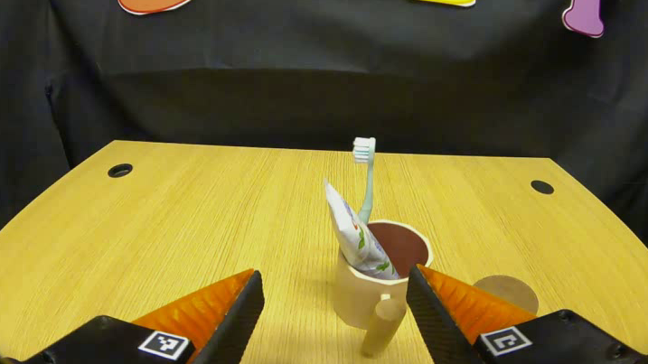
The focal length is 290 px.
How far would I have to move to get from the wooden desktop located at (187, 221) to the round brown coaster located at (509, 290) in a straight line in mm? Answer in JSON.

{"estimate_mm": 406}

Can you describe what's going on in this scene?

A cream mug with a dark inside stands on a light wooden table, holding a toothbrush and a white tube or packet. Two orange and black gripper fingers with square markers reach in from the bottom of the view. Behind the table hangs a dark cloth with parts of colourful cutouts showing along the top.

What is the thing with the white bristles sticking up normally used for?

Brushing teeth

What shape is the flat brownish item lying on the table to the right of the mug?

It is round, like a disc.

